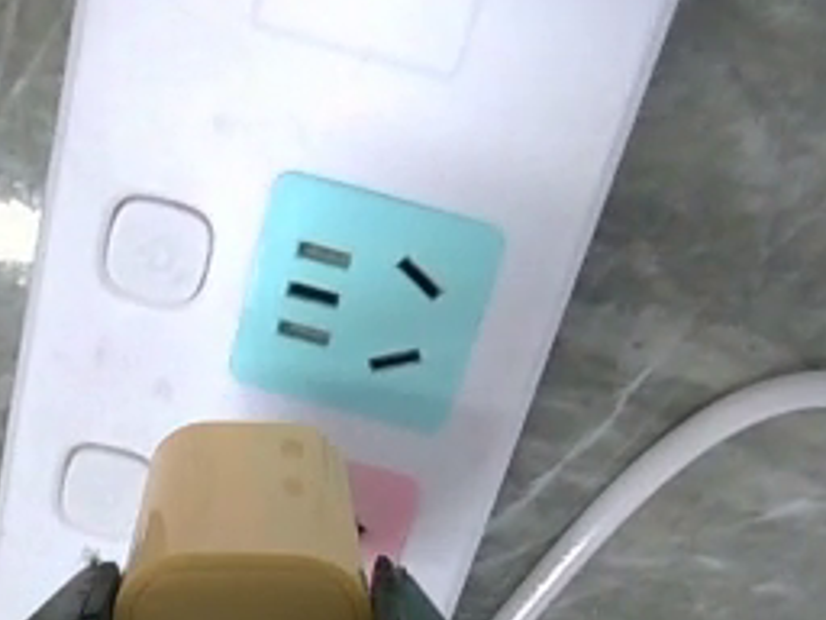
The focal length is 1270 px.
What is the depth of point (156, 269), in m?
0.188
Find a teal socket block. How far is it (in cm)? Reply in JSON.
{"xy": [369, 298], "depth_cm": 18.6}
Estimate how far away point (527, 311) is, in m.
0.184
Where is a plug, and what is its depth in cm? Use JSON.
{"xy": [246, 608], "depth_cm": 13.0}
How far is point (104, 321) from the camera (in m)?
0.193
